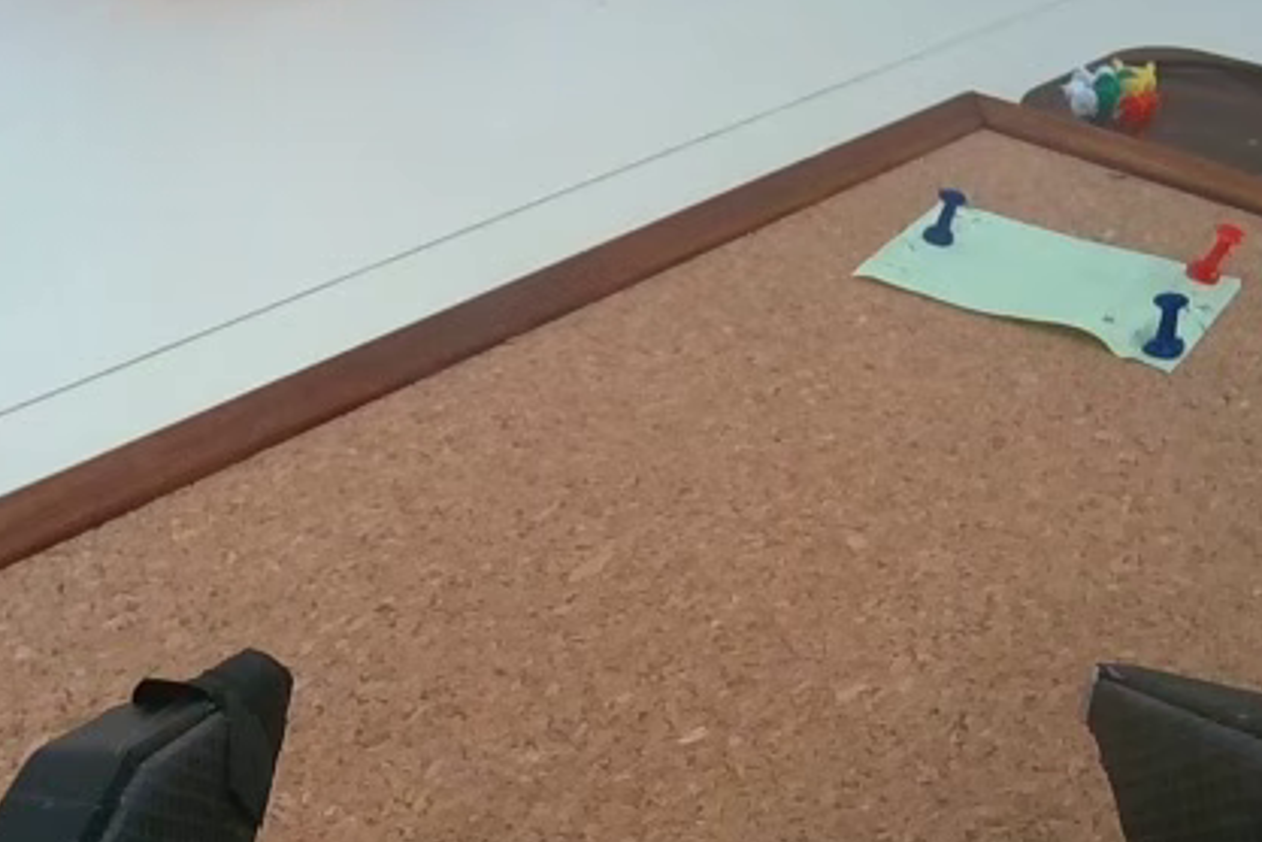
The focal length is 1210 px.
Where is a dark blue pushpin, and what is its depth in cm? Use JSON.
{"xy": [1169, 304], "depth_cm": 24.9}
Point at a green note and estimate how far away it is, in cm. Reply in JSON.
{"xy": [1006, 268], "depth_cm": 28.5}
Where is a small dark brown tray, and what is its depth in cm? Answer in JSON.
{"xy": [1248, 116], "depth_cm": 36.0}
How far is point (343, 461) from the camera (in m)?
0.232
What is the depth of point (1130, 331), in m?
0.261
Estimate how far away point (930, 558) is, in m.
0.206
